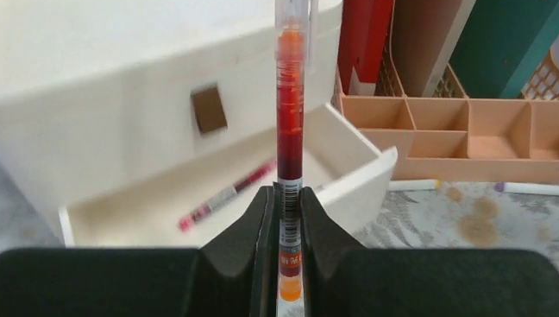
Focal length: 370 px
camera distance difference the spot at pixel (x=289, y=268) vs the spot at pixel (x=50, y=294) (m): 0.104
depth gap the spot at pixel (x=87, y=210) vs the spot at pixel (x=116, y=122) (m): 0.080
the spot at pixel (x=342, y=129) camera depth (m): 0.341
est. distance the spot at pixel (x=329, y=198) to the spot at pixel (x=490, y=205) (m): 0.288
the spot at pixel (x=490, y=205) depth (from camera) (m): 0.454
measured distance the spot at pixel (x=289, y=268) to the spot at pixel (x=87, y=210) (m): 0.253
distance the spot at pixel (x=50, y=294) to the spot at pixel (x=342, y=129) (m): 0.321
